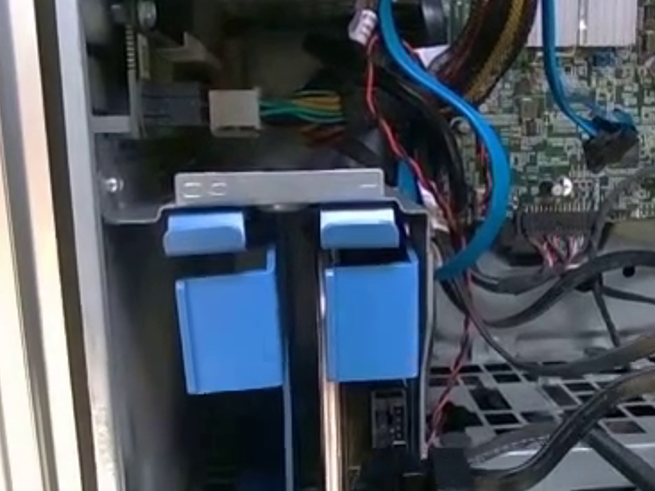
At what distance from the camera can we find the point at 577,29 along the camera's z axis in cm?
27.3

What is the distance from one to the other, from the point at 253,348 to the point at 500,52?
0.126 metres

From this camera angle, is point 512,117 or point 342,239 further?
point 512,117

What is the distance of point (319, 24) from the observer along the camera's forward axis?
268 mm

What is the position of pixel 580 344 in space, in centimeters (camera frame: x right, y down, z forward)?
(11.4, 4.5, 31.3)

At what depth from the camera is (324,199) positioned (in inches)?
5.92

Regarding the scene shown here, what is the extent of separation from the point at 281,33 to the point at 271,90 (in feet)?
0.073

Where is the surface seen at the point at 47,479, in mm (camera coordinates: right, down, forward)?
(-129, 108, 327)

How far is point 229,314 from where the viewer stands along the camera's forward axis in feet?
0.505

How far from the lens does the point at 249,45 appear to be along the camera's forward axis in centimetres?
27.3

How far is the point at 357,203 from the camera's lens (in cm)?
15.2

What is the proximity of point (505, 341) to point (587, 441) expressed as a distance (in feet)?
0.293

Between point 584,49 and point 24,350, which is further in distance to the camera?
point 24,350

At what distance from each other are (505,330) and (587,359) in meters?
0.037

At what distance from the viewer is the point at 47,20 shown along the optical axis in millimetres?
132

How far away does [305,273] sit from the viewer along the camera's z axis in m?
0.168

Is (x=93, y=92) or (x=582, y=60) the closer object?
(x=93, y=92)

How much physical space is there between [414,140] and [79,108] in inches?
4.39

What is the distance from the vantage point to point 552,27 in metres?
0.191

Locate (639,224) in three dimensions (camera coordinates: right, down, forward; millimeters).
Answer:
(136, -9, 303)

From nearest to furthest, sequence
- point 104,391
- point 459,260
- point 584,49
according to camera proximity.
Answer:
point 104,391 → point 459,260 → point 584,49

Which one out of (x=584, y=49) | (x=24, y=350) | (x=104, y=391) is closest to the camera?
(x=104, y=391)

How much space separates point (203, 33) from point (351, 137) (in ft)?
0.181
